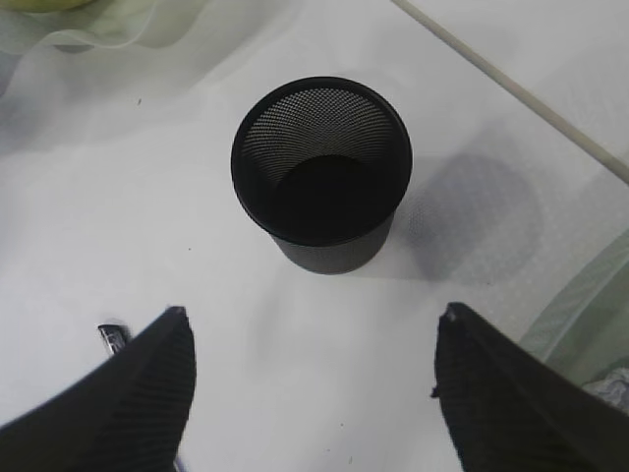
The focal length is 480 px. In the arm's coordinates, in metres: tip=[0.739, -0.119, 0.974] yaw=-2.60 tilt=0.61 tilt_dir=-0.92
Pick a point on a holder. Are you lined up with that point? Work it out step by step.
Holder: pixel (323, 172)
Going straight down, the gripper lands at: (329, 311)
Offset right in the image ≈ -0.003 m
Offset up in the image ≈ 0.090 m
Image right, in the arm's axes = (cos(yaw), sin(yaw)) = (cos(-2.60), sin(-2.60)) = (-0.857, -0.516)
Image up, in the arm's axes = (-sin(yaw), cos(yaw)) = (0.516, -0.857)
Move = offset right * image right + offset up * image up = -0.003 * (-0.857, -0.516) + 0.090 * (0.516, -0.857) = (0.049, -0.076) m
Goal = tip + move = (0.739, -0.119) + (0.049, -0.076) = (0.788, -0.195) m
Distance to move = sqrt(0.049^2 + (-0.076)^2) = 0.090 m
Lined up (within 0.02 m)? 0.090 >= 0.02, so no
